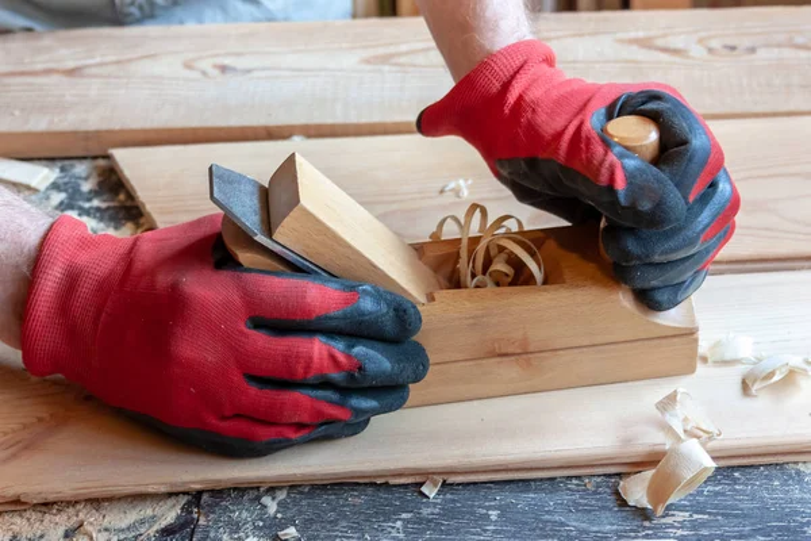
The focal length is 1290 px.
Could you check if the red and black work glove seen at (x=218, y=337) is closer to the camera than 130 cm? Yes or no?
yes
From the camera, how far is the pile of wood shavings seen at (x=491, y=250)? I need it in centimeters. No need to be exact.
60 cm
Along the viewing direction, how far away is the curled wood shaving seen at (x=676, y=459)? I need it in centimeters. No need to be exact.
56 cm
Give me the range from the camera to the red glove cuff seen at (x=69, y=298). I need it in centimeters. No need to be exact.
57 cm
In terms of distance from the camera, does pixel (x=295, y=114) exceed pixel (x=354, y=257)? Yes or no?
yes
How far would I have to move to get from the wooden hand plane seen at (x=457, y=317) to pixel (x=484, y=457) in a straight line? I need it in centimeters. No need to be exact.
6 cm
